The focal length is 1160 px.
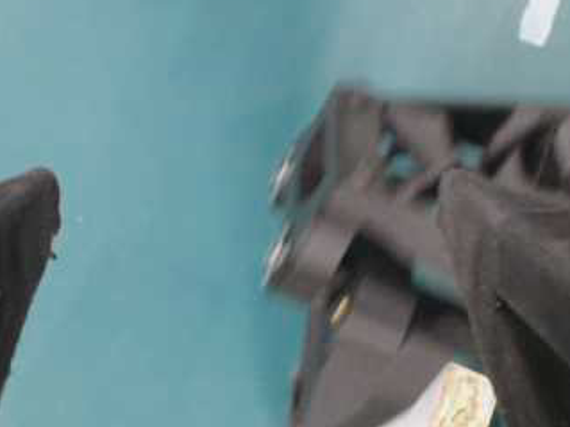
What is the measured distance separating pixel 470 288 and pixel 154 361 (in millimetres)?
204

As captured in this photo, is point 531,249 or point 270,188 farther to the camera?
point 270,188

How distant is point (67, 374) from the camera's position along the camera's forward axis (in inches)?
12.97

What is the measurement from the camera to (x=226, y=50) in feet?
1.149

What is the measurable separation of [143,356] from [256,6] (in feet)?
0.364

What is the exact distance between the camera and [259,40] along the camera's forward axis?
0.353 m

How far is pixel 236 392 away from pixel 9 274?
0.212 metres

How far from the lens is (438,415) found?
31.1 centimetres

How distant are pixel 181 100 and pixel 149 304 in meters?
0.061

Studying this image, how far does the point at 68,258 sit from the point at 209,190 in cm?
4.6

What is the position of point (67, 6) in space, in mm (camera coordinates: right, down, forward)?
(-64, -61, 339)

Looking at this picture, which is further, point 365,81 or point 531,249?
point 365,81

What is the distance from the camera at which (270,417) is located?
0.343m

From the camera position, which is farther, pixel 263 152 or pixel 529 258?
pixel 263 152

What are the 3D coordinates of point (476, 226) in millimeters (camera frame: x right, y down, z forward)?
(22, 1, 138)

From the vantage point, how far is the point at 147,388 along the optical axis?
335 mm

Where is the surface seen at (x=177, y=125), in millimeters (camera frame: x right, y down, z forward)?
(-32, -26, 344)

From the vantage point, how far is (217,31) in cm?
35.0

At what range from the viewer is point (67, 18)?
1.111 feet

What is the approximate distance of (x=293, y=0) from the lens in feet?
1.172

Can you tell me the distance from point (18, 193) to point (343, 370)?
5.41 inches
